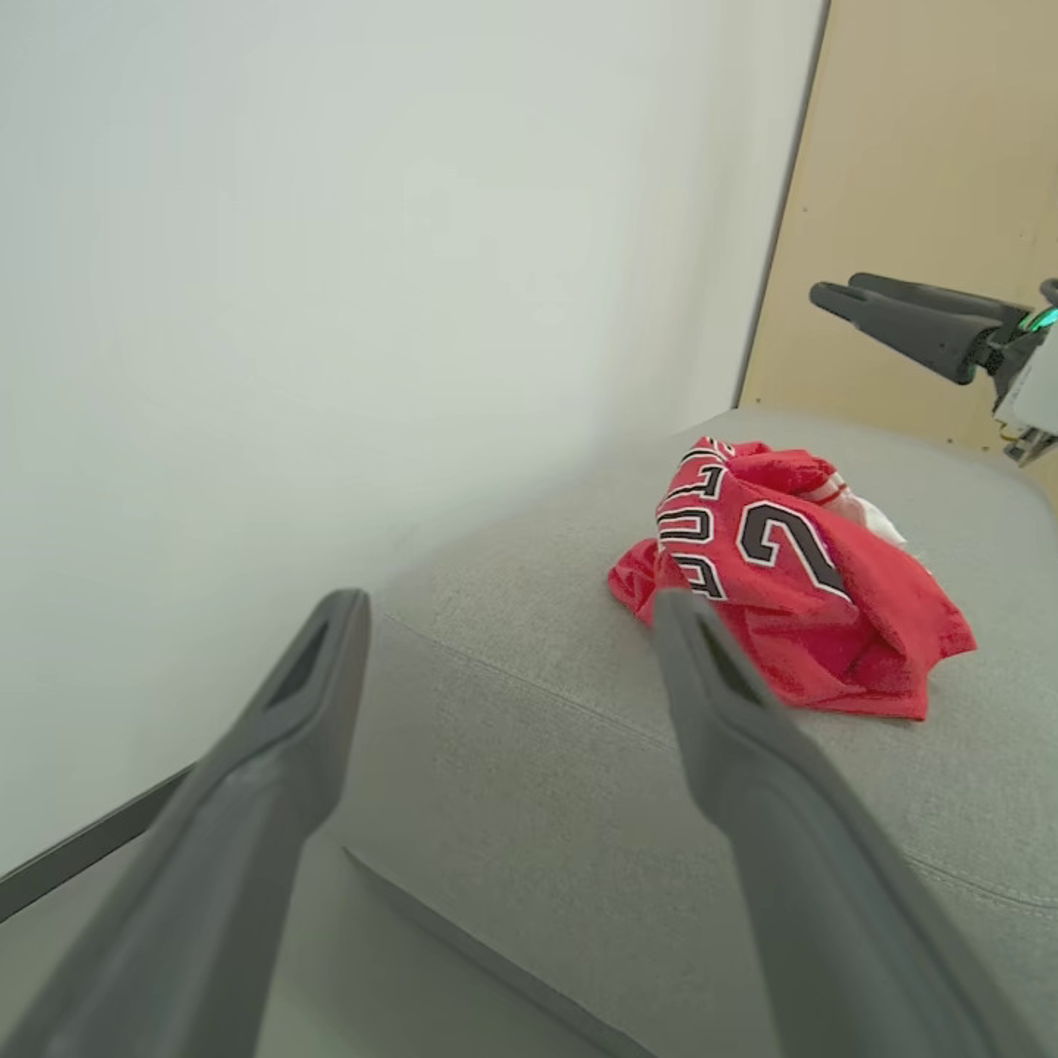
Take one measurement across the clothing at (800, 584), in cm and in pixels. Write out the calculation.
True span: about 19.5 cm
Opposite edges: (664, 496), (933, 670)
Span in pixels = sqrt((933 - 664)^2 + (670 - 496)^2) = 320 px
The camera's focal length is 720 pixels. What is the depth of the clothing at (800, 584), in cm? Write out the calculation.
Depth = focal length * true span / span in pixels = 720 * 19.5 / 320 = 43.9 cm
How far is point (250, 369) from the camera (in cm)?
71.2
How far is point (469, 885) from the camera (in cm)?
53.3
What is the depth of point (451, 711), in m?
0.519
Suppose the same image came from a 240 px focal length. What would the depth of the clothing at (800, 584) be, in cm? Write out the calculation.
Depth = focal length * true span / span in pixels = 240 * 19.5 / 320 = 14.6 cm
